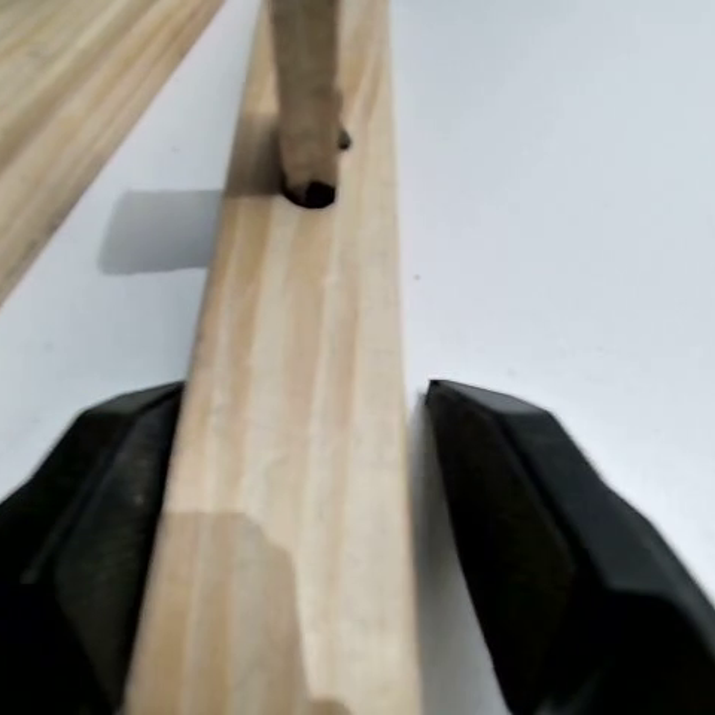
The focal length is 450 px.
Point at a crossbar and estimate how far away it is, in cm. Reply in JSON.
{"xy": [309, 76], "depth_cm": 7.5}
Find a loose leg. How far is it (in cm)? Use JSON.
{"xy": [294, 447], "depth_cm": 7.2}
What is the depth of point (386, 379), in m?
0.08
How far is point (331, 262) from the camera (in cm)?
8.7
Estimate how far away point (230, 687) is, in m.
0.06
